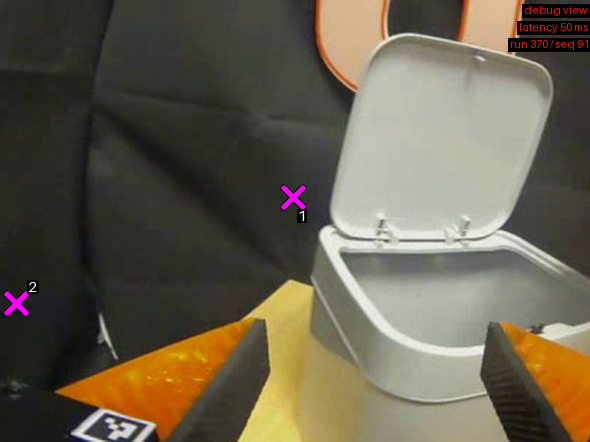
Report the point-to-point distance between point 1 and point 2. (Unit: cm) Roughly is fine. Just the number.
48

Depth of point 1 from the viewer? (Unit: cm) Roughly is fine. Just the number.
71

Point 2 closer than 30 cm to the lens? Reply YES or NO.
NO

